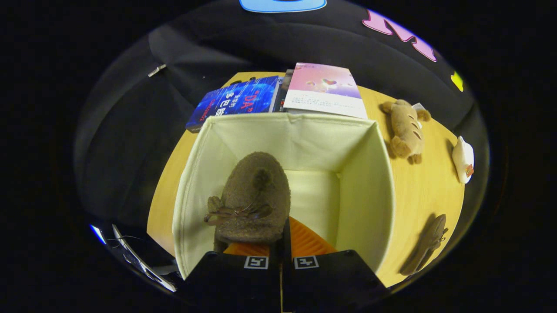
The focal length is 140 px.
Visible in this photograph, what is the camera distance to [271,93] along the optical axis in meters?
0.29

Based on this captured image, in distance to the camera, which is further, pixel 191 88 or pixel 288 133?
pixel 191 88

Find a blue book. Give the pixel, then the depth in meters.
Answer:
(237, 102), 0.314 meters

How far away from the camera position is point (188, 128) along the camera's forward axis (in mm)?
343

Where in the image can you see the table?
(417, 195)

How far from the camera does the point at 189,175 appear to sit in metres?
0.12

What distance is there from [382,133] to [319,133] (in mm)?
273

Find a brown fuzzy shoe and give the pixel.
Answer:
(256, 195)

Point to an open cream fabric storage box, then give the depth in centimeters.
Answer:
[365,187], 15.1 centimeters

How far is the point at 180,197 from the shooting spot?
109mm

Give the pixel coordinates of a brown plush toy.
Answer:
(407,130)

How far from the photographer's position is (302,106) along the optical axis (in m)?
0.23

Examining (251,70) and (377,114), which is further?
(251,70)

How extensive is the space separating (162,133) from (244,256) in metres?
0.85

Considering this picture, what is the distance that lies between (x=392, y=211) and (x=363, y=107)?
0.22m

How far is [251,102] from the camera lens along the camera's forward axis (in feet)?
0.98

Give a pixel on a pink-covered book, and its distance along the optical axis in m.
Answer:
(324, 89), 0.255 m

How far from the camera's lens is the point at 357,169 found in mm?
179

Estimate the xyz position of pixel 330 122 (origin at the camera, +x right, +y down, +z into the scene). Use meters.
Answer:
(0.050, -0.047, 0.138)

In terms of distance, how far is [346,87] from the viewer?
25.6 cm

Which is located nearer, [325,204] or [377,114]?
[325,204]

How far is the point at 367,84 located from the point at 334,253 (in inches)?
24.95

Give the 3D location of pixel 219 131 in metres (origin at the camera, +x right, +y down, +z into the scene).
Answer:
(-0.080, -0.045, 0.168)
